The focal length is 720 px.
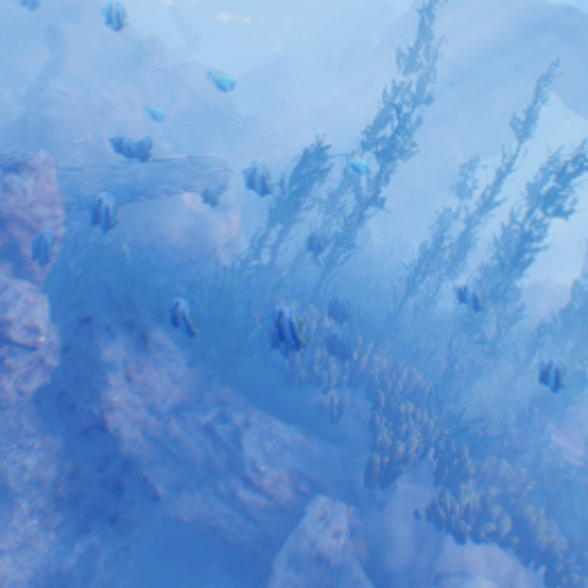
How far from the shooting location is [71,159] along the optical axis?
18.0 m

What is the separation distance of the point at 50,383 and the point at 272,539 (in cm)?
416

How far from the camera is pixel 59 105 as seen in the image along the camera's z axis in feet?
59.5

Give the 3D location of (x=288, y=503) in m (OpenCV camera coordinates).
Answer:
(0.03, 3.03, 12.14)

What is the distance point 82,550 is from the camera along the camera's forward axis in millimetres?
12527

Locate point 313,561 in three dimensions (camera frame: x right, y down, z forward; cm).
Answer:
(38, 358, 1123)

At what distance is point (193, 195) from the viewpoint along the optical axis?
1802 centimetres

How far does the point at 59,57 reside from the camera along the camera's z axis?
20.9 metres

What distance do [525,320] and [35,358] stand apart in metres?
16.4

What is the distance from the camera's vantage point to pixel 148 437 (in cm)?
1244

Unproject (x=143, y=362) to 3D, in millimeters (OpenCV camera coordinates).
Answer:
(-2328, 957, 12773)

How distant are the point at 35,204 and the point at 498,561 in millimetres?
8767

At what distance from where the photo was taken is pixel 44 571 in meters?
12.3

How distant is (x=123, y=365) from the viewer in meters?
12.6

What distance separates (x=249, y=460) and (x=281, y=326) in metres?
2.93

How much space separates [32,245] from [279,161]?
55.7ft

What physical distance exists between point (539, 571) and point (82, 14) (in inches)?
927

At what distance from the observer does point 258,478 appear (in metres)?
12.0
